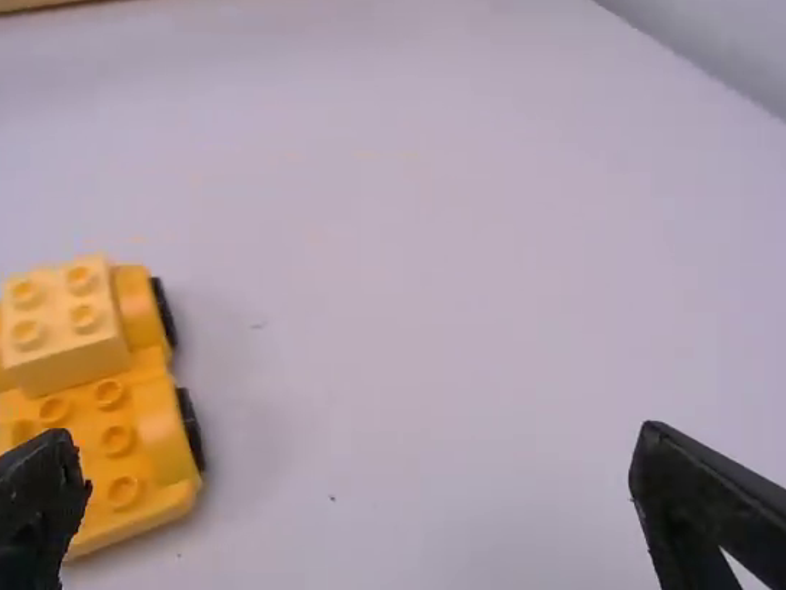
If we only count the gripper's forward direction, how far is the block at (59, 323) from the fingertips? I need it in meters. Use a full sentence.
The forward offset of the block at (59, 323) from the gripper's fingertips along the approach axis is 0.07 m.
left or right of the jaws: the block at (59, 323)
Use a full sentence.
The side of the gripper that the block at (59, 323) is on is the left.
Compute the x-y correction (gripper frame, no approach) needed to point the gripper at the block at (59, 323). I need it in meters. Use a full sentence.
Aligning the claw with the block at (59, 323) in the tool frame takes 0.09 m to the left and 0.02 m down.
